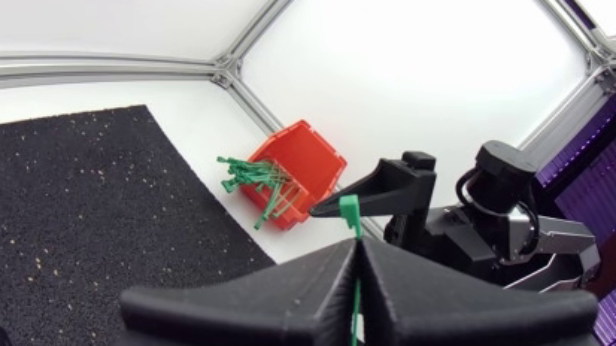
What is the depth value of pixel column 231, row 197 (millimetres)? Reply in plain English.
From the lens, pixel column 231, row 197 is about 591mm away.
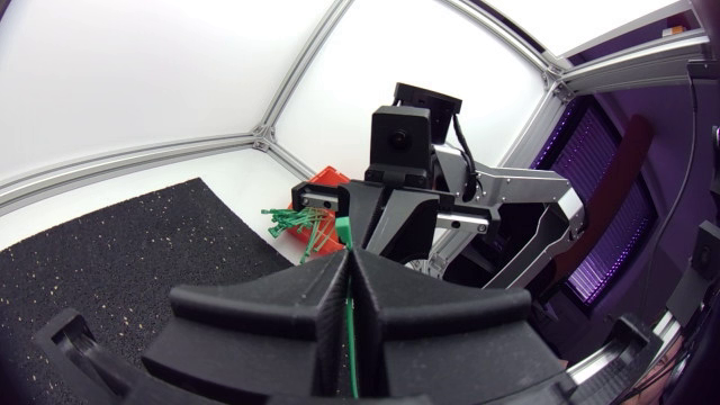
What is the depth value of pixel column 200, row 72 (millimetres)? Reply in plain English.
From the lens, pixel column 200, row 72 is about 469mm away.
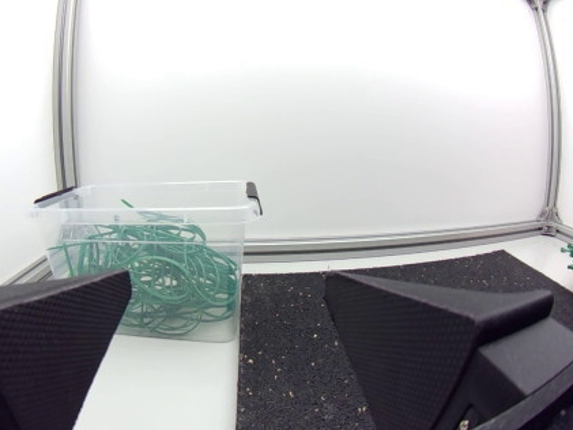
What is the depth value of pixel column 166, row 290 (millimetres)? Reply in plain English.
From the lens, pixel column 166, row 290 is about 322mm away.
